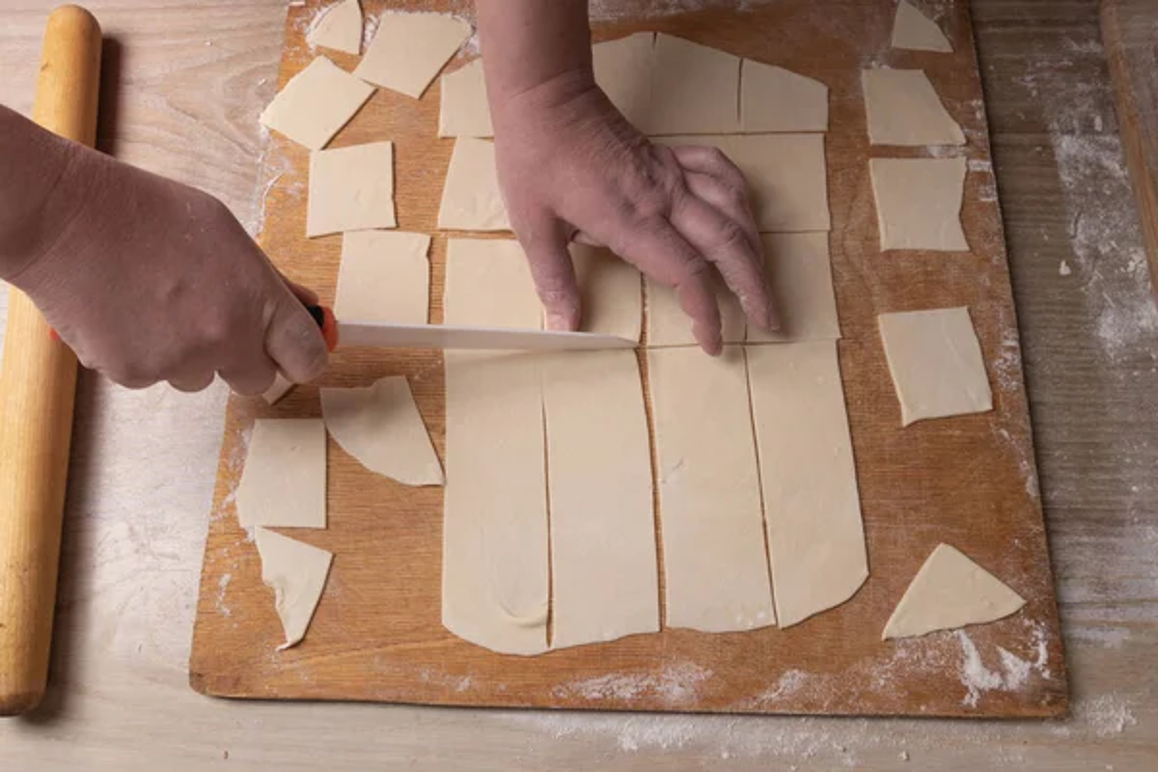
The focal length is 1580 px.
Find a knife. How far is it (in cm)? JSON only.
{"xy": [454, 336], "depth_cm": 98.5}
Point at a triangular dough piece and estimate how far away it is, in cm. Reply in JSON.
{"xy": [950, 597], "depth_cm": 96.1}
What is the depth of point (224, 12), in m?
1.165
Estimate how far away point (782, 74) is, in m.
1.104
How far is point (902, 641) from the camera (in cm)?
95.6
